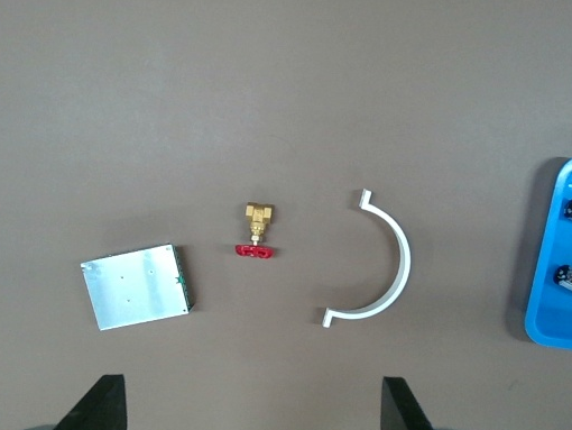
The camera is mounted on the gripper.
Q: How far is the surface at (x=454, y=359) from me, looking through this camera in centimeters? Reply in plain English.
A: Estimated at 63.0 cm.
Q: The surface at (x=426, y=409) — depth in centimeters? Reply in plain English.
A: Close to 63.7 cm.
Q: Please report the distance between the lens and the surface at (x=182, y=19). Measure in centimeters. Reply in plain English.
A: Close to 58.7 cm.
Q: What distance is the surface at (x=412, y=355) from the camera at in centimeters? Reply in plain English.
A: About 62.9 cm from the camera.
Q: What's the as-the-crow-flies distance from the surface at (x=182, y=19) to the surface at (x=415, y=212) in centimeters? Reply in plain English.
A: My estimate is 41.0 cm.
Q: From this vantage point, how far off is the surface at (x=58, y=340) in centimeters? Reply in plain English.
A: Estimated at 63.1 cm.
